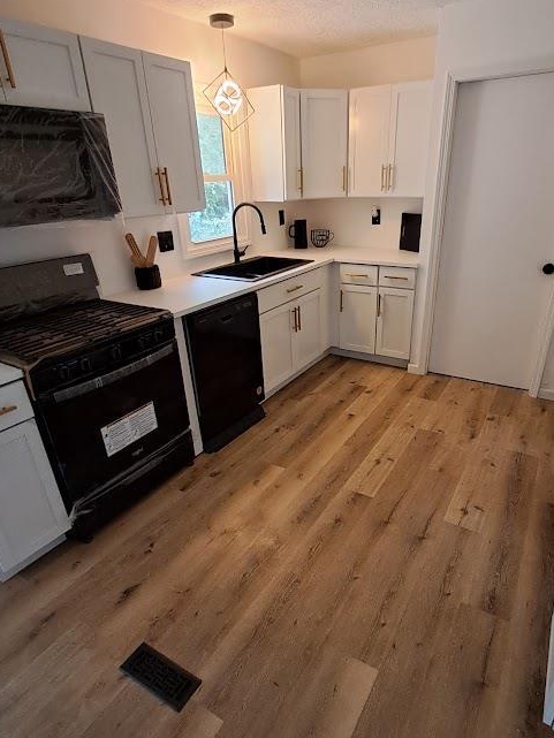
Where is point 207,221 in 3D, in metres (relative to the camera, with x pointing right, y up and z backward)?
(-0.51, 1.10, -3.42)

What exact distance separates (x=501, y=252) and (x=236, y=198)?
2.05m

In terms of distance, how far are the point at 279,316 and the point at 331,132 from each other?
5.36ft

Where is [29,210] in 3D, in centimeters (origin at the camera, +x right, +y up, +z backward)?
(-106, 68, -198)

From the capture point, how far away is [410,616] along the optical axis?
165 centimetres

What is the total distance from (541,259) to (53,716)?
11.6 ft

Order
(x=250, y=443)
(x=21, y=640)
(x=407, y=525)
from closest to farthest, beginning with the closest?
(x=21, y=640) < (x=407, y=525) < (x=250, y=443)

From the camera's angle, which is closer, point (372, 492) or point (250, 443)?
point (372, 492)

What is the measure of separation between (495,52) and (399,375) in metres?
2.21

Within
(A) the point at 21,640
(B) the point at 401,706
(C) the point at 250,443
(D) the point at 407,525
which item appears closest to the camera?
(B) the point at 401,706

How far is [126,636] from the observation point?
1645mm

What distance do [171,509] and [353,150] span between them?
10.3 ft

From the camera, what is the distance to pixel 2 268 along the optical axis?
2225 millimetres

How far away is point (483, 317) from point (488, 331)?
12 centimetres

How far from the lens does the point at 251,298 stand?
2899 mm

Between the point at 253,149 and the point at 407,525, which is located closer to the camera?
the point at 407,525

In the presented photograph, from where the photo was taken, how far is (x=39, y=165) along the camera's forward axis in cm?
201

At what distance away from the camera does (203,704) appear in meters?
1.40

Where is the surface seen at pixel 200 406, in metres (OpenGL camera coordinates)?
(-0.45, -0.23, -2.65)

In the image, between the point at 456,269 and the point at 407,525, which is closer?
the point at 407,525

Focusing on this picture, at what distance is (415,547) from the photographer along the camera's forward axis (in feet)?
6.44

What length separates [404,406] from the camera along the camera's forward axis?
3.18 meters

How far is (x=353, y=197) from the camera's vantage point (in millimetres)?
3960
